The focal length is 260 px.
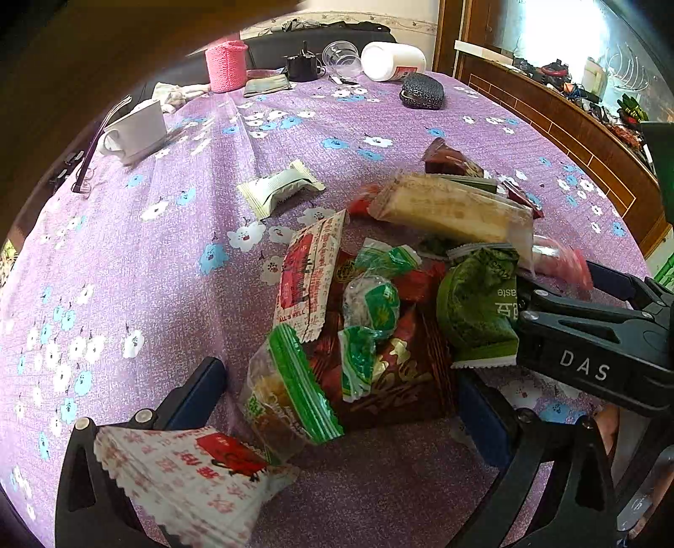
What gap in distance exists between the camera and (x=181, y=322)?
12.4 centimetres

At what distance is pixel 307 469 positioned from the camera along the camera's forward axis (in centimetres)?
8.7

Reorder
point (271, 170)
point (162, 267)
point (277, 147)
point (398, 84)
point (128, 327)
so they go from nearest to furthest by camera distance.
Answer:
point (128, 327)
point (162, 267)
point (271, 170)
point (277, 147)
point (398, 84)

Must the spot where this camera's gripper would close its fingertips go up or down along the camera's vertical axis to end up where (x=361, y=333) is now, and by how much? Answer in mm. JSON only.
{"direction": "up", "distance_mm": 18}

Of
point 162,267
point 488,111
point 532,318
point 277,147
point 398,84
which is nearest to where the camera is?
point 532,318

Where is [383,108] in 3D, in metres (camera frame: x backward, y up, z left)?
(-0.276, 0.228, -0.063)

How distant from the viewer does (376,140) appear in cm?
22.8

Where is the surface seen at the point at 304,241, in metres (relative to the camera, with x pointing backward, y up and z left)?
(-0.130, 0.022, 0.016)

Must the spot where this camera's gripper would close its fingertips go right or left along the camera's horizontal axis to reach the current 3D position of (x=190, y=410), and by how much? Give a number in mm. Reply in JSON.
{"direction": "left", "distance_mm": 52}

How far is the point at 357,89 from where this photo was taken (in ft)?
1.08

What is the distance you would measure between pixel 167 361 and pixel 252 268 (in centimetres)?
7.1

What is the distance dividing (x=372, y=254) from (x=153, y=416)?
10.9cm

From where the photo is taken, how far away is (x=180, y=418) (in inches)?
2.67

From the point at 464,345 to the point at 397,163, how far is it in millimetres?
172

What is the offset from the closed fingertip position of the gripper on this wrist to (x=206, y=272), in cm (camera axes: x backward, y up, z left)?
(-0.9, 4.1, 7.6)

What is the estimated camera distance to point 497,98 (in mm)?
750

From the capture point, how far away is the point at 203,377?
0.297 ft

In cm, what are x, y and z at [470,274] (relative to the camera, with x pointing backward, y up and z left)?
(-9.5, 0.4, -5.5)

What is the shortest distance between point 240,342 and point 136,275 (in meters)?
0.10

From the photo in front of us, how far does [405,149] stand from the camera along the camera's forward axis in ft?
0.73

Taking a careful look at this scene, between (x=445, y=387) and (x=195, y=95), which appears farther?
(x=195, y=95)

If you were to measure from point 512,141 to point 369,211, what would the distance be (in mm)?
294

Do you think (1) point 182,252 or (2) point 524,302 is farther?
(1) point 182,252

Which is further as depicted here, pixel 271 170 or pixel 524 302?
pixel 271 170

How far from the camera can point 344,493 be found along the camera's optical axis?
8.1 centimetres

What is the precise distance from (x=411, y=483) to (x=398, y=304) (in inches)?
3.06

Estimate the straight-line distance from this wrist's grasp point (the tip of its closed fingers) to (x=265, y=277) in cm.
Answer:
5.5
